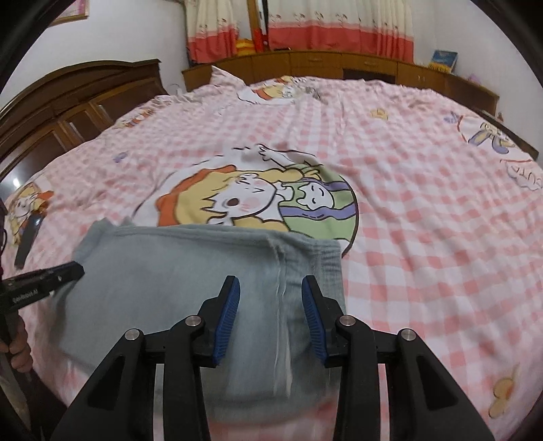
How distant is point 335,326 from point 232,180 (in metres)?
0.245

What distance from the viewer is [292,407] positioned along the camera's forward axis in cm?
9.2

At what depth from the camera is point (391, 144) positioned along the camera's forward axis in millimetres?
306

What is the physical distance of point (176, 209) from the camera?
0.253 metres

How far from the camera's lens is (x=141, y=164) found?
0.392 meters

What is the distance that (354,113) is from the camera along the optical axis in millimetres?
408

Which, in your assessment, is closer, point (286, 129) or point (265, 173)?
point (265, 173)

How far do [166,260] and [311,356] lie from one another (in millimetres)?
146

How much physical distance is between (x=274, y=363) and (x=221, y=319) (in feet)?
0.204

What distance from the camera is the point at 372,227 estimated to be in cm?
20.6

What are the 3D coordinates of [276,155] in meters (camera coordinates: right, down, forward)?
(0.008, -0.114, 0.314)

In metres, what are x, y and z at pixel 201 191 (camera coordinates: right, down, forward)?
(-0.096, -0.050, 0.273)

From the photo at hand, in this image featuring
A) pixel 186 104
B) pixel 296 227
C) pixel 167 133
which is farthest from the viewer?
pixel 186 104

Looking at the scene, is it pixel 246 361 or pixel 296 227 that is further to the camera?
pixel 296 227

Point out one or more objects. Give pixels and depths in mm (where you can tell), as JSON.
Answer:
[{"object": "pants", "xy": [190, 271], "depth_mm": 165}, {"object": "white drawstring", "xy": [288, 367], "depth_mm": 112}, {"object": "elastic waistband", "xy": [322, 261], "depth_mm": 149}, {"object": "dark wooden headboard", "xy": [68, 101]}]

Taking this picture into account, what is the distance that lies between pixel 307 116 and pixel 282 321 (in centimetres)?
42.9

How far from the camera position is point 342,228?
207mm

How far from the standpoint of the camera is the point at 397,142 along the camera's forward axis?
305 mm
